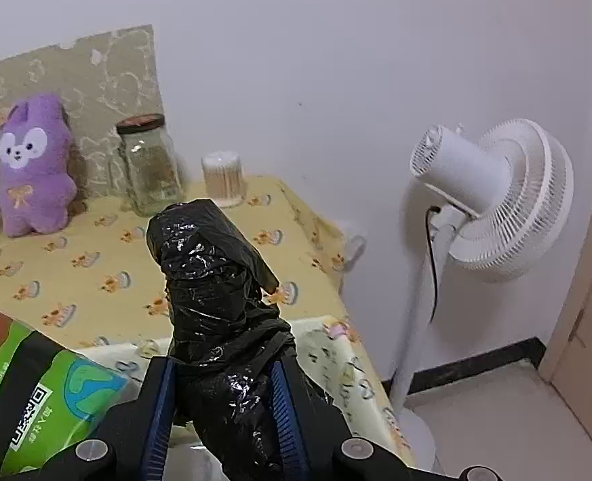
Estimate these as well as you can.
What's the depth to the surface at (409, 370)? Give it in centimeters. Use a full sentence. The surface at (409, 370) is at a depth of 92.1 cm.
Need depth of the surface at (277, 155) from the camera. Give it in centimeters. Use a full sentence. Seen from the camera, the surface at (277, 155) lies at a depth of 71.4 cm.
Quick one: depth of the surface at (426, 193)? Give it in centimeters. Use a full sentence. The surface at (426, 193) is at a depth of 82.4 cm.
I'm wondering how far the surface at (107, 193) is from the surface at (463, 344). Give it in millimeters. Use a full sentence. The straight-line distance between the surface at (463, 344) and the surface at (107, 193) is 1007 mm.
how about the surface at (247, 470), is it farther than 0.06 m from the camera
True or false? True
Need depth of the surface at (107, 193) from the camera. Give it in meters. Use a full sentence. The surface at (107, 193) sits 0.665 m from the camera.
